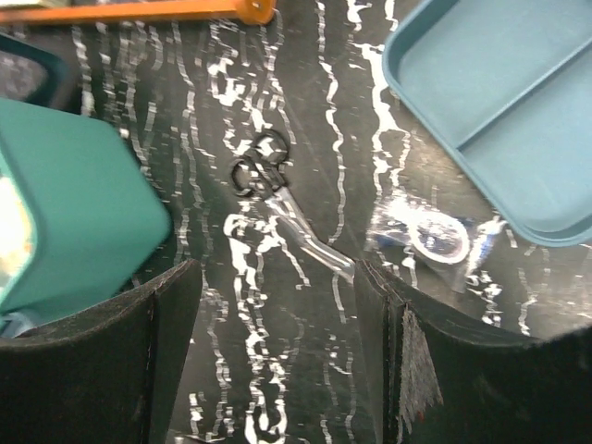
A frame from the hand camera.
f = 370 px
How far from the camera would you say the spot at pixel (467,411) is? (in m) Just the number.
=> 0.062
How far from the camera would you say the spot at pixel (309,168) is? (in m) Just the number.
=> 0.277
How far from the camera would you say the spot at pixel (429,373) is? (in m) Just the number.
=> 0.072
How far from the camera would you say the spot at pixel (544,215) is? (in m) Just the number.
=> 0.209
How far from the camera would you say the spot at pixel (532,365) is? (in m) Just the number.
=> 0.047
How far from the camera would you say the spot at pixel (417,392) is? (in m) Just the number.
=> 0.079
